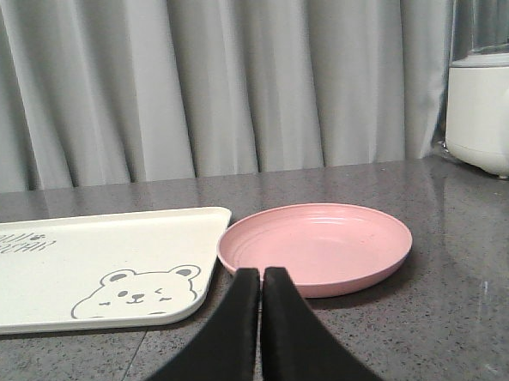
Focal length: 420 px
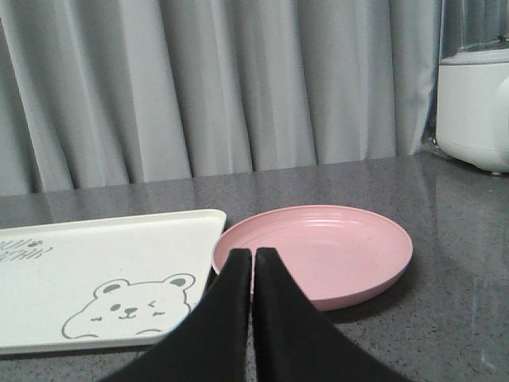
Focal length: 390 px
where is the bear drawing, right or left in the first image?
left

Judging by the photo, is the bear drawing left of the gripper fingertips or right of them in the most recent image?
left

